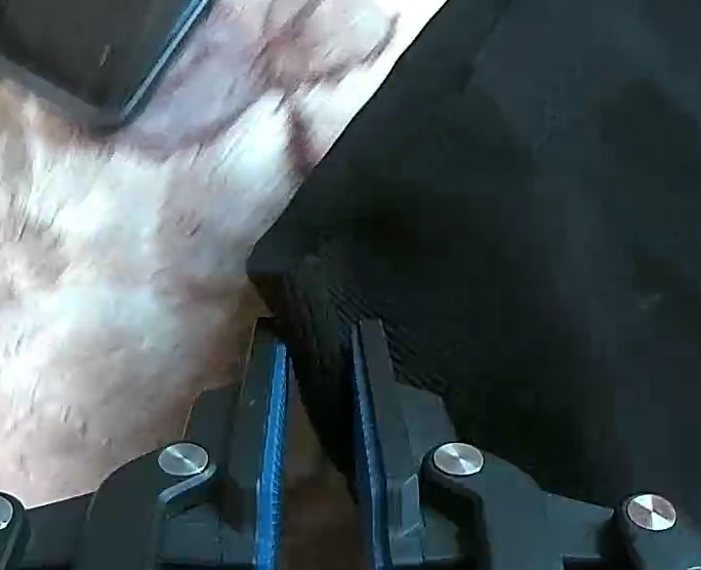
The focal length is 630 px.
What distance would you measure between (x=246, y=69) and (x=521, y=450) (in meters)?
0.126

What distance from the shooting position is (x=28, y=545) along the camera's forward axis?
0.069 m

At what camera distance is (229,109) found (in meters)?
0.167

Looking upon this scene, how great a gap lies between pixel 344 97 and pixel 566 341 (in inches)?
3.58

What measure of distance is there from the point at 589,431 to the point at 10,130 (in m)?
0.168

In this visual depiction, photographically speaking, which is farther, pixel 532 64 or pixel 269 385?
pixel 532 64

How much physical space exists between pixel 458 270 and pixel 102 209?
0.091m

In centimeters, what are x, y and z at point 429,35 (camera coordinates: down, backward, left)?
(-7.7, -18.4, -2.5)

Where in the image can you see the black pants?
(628, 156)

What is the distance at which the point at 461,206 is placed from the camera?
154mm

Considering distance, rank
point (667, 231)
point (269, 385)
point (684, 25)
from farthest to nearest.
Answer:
point (684, 25)
point (667, 231)
point (269, 385)

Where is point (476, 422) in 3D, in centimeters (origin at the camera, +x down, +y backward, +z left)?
(3.1, -13.8, -2.8)

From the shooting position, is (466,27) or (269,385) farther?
(466,27)

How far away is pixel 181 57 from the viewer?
17.1 centimetres

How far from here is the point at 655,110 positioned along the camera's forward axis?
19.0 centimetres

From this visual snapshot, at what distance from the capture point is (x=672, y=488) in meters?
0.143

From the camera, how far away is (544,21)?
19.4 cm

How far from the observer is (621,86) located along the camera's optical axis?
0.190 metres
